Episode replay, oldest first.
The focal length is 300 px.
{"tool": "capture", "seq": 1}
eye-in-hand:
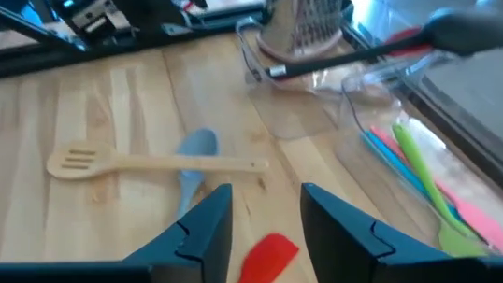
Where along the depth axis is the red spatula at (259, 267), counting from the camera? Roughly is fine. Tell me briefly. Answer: It's roughly 0.31 meters from the lens.
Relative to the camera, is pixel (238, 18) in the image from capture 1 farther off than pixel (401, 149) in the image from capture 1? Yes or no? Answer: yes
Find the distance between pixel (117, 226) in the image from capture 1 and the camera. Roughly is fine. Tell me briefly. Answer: Estimated at 0.35 meters.
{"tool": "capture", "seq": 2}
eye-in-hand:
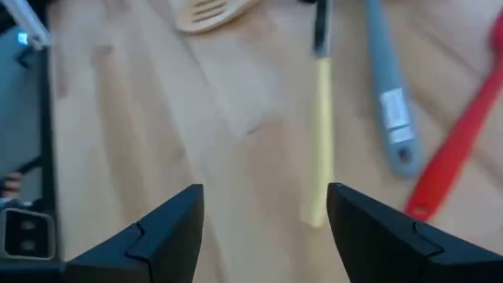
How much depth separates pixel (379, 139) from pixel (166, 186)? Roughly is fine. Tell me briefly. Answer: 0.04 meters.
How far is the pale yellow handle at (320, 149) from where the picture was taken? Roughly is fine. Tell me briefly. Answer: 0.23 meters or so.
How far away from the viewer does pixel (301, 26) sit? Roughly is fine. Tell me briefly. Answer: Pixel (301, 26) sits about 0.30 meters away.
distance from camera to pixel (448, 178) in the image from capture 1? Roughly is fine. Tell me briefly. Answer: Depth: 0.39 meters.
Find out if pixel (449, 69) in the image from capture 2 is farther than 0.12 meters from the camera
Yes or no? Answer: yes
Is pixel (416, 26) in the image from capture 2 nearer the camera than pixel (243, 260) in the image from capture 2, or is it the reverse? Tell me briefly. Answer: Pixel (243, 260) in the image from capture 2 is closer to the camera.
